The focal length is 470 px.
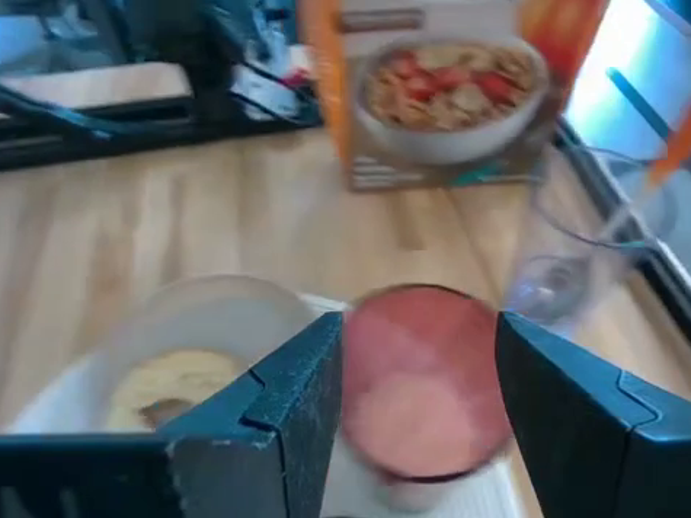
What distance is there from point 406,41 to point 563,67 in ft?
0.454

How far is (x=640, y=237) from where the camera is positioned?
272 millimetres

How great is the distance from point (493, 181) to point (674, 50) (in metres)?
2.337

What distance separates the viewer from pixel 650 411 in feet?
0.192

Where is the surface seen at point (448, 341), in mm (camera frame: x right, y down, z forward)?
(52, 41, 226)

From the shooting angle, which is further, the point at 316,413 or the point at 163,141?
the point at 163,141

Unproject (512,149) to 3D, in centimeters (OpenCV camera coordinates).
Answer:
(16.3, -10.7, 43.5)

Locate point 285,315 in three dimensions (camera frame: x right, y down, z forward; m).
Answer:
(-0.049, 0.048, 0.401)

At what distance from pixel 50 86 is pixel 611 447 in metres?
0.745

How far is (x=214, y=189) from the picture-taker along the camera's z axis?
51.1 cm

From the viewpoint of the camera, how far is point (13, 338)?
1.377ft

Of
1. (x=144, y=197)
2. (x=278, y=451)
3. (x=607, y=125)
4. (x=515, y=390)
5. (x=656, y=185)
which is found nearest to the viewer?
(x=278, y=451)

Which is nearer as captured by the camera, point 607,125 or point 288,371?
point 288,371

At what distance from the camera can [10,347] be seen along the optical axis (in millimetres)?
415

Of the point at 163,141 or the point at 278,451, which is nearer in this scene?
the point at 278,451

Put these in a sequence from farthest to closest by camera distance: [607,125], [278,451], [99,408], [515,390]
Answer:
[607,125]
[99,408]
[515,390]
[278,451]

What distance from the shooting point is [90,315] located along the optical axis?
0.427 metres

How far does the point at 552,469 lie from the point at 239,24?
0.496 m

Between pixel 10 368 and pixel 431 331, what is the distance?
0.359 metres

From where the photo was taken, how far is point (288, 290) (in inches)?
16.53

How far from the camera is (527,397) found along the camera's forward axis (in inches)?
3.39

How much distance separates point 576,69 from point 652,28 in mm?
2494

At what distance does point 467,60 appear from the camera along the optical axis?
14.67 inches
